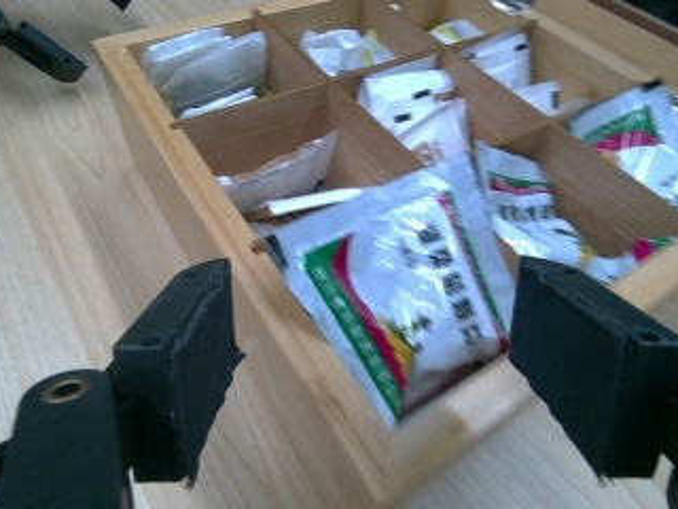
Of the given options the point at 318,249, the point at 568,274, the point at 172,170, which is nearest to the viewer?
the point at 568,274

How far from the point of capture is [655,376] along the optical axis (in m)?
0.065

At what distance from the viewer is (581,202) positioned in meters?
0.198

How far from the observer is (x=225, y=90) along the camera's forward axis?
23.4 centimetres

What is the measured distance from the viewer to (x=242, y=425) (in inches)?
7.24

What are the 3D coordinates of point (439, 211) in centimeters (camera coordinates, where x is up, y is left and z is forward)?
(1.5, -3.4, 15.6)

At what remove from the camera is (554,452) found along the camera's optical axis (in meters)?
0.188

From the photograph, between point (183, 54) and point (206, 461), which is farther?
point (183, 54)

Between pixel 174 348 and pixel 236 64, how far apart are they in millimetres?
199

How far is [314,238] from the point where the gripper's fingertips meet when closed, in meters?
0.034

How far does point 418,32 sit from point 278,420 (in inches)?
8.06

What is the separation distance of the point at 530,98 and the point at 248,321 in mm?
207

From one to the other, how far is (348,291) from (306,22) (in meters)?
0.181

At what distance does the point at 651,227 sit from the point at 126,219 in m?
0.243

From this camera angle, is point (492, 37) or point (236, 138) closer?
point (236, 138)

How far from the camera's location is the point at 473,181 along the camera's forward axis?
15.9 centimetres

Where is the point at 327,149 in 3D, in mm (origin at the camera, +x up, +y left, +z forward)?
(49, 5, 215)

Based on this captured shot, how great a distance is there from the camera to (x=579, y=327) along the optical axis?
74mm

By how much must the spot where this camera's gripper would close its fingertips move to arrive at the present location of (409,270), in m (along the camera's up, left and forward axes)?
(0.001, -0.016, 0.040)

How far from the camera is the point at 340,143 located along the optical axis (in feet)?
0.696

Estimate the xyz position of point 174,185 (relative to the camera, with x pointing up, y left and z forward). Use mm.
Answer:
(26, 61, 171)

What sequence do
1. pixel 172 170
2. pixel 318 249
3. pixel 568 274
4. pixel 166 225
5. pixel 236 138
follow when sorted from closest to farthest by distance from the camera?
pixel 568 274
pixel 318 249
pixel 172 170
pixel 236 138
pixel 166 225

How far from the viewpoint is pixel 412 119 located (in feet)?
0.697

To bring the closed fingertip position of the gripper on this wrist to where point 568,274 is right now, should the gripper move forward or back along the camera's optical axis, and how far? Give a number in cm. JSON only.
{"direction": "back", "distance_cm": 2.7}

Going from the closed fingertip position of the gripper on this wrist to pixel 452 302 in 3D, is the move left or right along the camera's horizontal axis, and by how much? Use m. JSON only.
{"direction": "right", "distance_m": 0.029}

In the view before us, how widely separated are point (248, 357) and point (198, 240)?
50 mm

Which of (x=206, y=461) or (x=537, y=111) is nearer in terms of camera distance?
(x=206, y=461)
